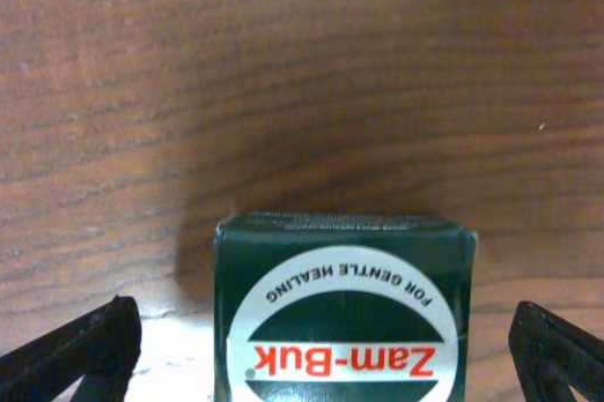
I need the distance from the fingertips to the dark green box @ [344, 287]. I need it in millimeters.

16 millimetres

